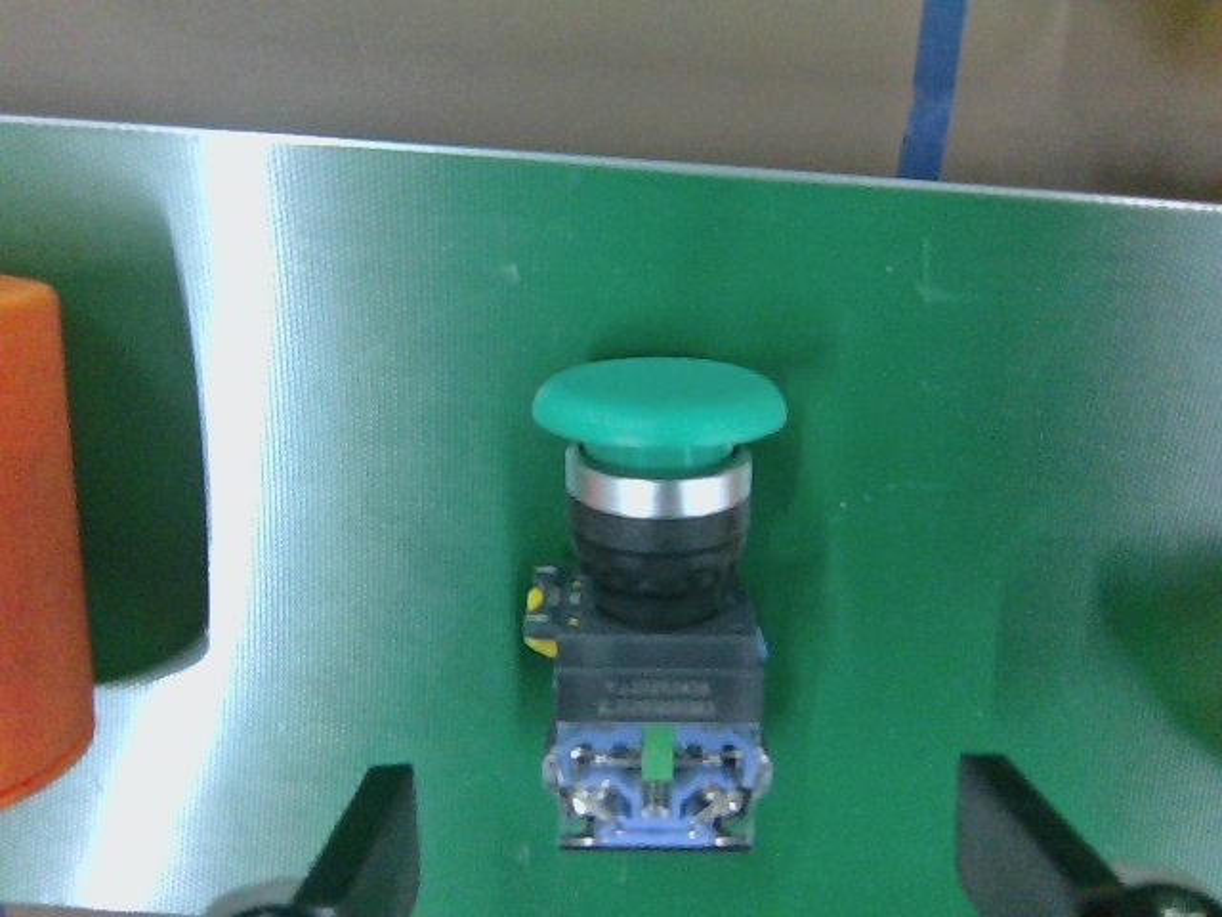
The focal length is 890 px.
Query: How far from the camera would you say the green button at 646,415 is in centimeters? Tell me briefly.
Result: Depth: 13.1 cm.
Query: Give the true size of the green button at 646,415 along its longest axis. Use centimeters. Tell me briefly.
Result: Probably 3.9 cm.
